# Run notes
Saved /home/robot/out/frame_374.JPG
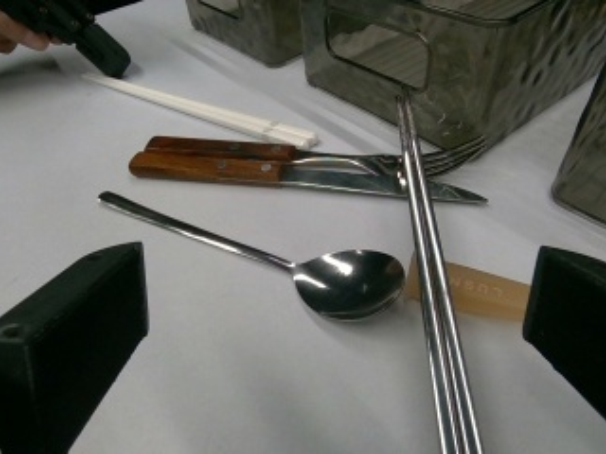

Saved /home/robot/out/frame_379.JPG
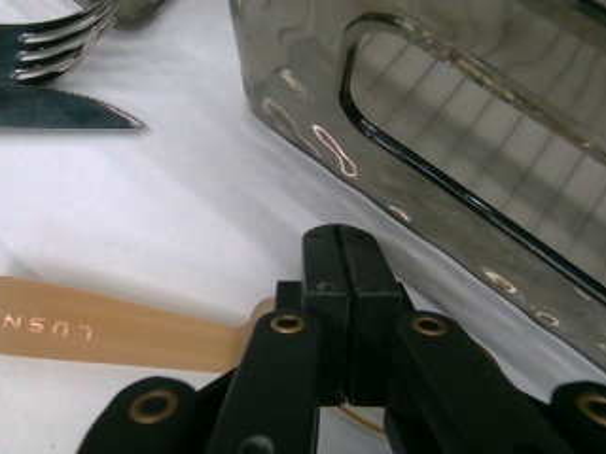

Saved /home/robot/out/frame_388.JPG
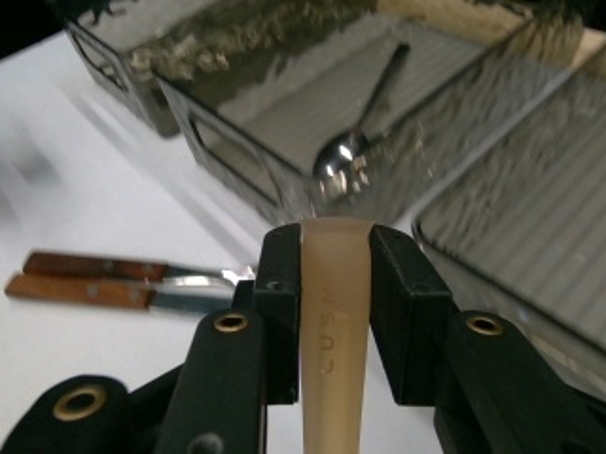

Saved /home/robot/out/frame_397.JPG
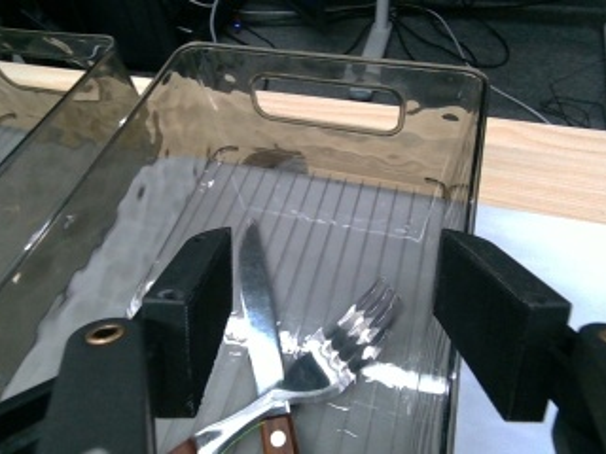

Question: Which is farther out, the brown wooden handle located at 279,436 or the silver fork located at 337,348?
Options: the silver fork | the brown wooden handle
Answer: the silver fork

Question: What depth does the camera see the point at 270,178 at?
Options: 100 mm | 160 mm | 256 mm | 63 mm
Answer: 256 mm

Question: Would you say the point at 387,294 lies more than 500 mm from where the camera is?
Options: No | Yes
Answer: No

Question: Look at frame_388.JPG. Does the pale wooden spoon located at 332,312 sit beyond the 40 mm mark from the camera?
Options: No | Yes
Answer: Yes

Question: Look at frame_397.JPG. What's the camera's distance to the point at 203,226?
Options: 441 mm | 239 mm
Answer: 239 mm

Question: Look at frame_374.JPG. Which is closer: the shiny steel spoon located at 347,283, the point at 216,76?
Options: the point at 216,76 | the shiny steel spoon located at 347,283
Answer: the shiny steel spoon located at 347,283

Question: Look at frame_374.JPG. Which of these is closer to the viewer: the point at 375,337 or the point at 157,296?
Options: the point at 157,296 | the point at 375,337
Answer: the point at 375,337

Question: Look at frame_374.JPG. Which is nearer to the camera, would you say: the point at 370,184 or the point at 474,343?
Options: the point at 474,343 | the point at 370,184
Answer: the point at 474,343

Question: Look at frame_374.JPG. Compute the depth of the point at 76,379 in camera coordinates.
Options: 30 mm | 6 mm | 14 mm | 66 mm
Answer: 66 mm

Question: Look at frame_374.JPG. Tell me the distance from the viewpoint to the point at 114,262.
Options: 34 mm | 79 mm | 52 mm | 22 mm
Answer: 79 mm

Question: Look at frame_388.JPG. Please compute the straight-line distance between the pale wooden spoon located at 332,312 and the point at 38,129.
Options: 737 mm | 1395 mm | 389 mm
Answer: 389 mm

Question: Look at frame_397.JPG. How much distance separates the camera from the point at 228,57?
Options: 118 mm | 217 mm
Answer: 217 mm

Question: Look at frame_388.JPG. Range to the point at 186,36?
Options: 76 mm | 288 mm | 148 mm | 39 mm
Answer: 288 mm

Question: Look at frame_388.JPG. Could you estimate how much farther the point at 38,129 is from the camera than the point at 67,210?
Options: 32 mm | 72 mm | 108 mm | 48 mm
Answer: 72 mm

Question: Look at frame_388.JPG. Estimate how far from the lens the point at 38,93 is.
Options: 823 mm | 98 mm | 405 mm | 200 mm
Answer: 405 mm

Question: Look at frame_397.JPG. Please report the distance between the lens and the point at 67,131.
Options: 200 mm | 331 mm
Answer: 200 mm

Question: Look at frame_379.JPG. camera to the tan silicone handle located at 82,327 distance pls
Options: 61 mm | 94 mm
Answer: 94 mm

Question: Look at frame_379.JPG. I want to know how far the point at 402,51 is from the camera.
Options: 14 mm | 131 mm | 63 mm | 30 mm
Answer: 131 mm

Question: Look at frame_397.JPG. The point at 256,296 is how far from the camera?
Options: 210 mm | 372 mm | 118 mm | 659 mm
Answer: 210 mm

